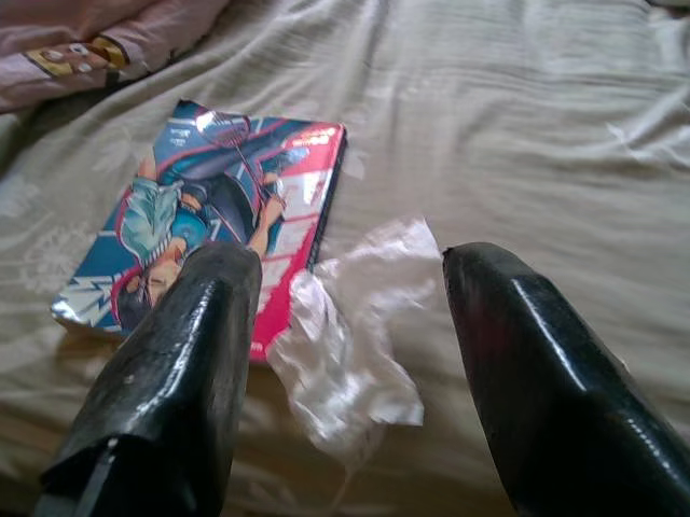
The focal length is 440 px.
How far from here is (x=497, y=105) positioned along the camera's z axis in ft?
1.368

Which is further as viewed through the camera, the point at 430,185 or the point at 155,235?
the point at 430,185

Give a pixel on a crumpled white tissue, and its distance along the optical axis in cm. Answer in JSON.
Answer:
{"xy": [352, 335], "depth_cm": 28.6}

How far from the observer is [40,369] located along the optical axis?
10.98 inches

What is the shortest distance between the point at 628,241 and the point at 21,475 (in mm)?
456

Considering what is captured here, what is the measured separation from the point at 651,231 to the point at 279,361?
0.303 m

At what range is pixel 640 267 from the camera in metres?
0.322

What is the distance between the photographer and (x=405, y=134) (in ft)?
1.285

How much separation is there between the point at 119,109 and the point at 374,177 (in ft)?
0.811

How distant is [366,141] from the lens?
0.384m

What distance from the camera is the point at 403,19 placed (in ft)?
1.606

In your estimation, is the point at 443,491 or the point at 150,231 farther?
the point at 150,231

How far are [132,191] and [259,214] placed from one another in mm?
103

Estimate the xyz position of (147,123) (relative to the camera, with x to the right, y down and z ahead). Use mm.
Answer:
(-179, -118, 388)

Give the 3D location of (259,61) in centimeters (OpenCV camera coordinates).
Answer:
(-8.8, -19.4, 43.6)

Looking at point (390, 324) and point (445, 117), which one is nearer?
point (390, 324)

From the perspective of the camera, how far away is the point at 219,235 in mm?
320

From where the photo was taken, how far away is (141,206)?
33.1 centimetres
